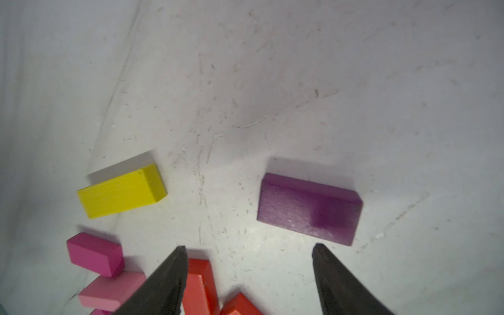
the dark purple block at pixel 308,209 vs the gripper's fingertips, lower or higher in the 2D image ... higher
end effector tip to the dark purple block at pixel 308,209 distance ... 4 cm
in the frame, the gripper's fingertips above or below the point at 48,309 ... above
